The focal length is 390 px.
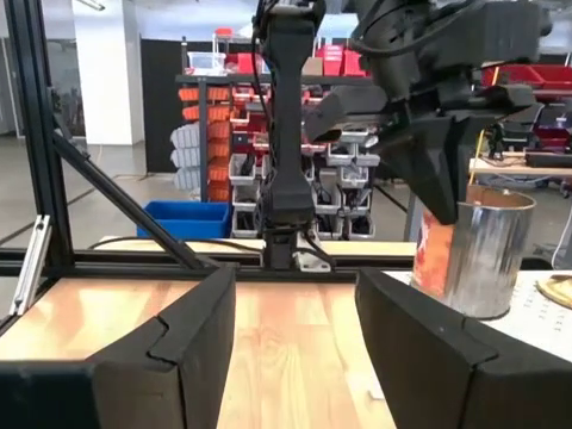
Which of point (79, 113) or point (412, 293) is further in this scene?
point (79, 113)

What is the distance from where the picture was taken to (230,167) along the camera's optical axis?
2339 millimetres

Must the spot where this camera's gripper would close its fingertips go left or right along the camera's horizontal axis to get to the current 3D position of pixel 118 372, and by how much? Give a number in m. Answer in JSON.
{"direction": "left", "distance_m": 0.019}

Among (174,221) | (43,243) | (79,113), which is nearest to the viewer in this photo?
(43,243)

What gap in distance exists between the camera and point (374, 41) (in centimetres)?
28.9

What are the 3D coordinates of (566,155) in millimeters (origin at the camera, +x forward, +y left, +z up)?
(2340, -1626, 343)

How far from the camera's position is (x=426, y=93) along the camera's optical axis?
10.77 inches

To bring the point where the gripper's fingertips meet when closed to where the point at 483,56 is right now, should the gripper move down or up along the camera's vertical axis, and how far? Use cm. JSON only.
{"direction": "up", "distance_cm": 11.3}

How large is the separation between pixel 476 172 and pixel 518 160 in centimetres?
42.6

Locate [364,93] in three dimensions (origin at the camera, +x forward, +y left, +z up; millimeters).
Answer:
(250, -49, 78)

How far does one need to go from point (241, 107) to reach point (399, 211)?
7.107ft

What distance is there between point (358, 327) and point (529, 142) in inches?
103.57

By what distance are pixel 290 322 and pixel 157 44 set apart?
403.5 centimetres

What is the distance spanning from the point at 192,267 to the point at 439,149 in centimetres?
44.5

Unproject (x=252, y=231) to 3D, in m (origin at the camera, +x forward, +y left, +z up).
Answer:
(2.308, 0.210, -0.104)

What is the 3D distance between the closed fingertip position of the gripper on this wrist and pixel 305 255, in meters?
0.56

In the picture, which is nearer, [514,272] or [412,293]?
[412,293]

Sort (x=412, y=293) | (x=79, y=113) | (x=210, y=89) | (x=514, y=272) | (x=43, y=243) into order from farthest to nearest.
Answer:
(x=79, y=113)
(x=210, y=89)
(x=43, y=243)
(x=514, y=272)
(x=412, y=293)

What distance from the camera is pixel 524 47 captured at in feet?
0.79

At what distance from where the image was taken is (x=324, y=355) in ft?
1.51

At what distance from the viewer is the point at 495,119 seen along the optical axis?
0.29 metres

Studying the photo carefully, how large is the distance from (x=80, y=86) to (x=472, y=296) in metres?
5.57

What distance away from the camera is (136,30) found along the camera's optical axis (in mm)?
4707

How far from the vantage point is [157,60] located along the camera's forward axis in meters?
3.85

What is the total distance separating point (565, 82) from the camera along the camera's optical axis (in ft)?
12.81

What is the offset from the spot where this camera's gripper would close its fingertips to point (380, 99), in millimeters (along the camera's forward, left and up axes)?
(146, -59, 94)

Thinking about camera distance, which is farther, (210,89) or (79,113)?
(79,113)
